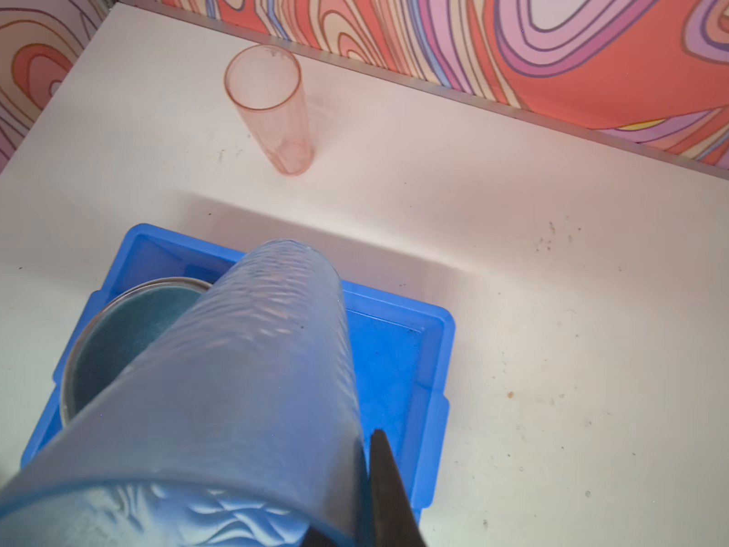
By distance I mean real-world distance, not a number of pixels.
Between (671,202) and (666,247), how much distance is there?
0.223 ft

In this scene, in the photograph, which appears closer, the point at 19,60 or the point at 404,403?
the point at 404,403

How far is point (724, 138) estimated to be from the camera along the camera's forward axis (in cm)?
44.1

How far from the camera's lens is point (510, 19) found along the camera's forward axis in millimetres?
405

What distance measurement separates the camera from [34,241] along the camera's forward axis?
1.425 feet

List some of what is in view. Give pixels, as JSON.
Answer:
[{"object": "blue tumbler", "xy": [236, 379]}]

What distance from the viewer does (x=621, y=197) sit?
1.458 feet

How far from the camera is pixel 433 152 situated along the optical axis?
465 millimetres

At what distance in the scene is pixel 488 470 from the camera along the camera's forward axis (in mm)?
359

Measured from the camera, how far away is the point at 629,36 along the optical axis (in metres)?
0.38

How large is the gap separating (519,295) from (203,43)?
2.083 feet

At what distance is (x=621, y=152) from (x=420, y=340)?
41.4cm

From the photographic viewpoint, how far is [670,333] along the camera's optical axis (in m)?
0.40

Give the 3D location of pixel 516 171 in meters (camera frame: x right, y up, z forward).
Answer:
(0.227, 0.142, 0.456)

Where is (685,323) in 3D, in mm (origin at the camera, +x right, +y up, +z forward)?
(418, -61, 400)

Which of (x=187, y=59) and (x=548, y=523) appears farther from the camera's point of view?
(x=187, y=59)

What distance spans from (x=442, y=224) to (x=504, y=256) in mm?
95

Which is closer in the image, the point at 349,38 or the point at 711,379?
the point at 711,379
